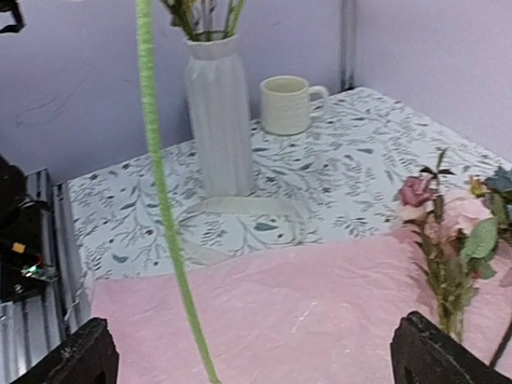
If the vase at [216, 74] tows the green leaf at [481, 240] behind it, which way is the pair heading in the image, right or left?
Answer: left
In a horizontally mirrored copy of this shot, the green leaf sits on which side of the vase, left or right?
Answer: left
